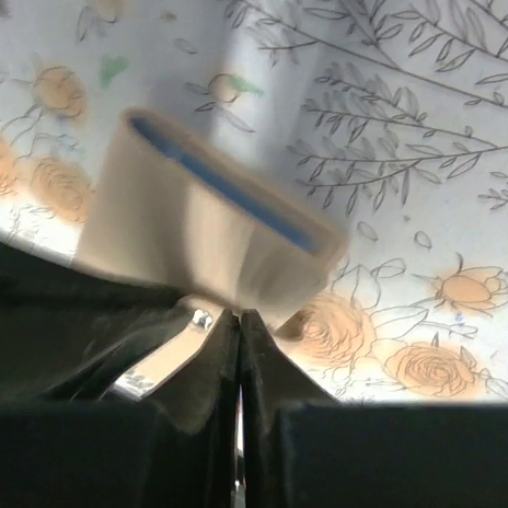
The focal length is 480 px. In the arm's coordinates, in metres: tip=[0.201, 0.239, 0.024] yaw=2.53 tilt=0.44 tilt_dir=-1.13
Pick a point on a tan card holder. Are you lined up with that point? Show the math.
Tan card holder: pixel (195, 229)
Where the gripper would land: (264, 278)
Gap right in the picture ≈ -0.018 m
Gap up in the picture ≈ 0.025 m
Picture right, in the arm's axes = (cos(yaw), sin(yaw)) = (cos(2.53), sin(2.53)) = (-0.819, 0.574)
Picture up, in the arm's axes = (-sin(yaw), cos(yaw)) = (-0.574, -0.819)
Move = gap right · picture right + gap up · picture up = -0.018 · (-0.819, 0.574) + 0.025 · (-0.574, -0.819) = (0.000, -0.031) m
New position = tip + move = (0.201, 0.239) + (0.000, -0.031) = (0.201, 0.208) m
Distance to move = √(0.000² + (-0.031)²) = 0.031 m
Lined up (within 0.02 m)? 0.031 ≥ 0.02, so no
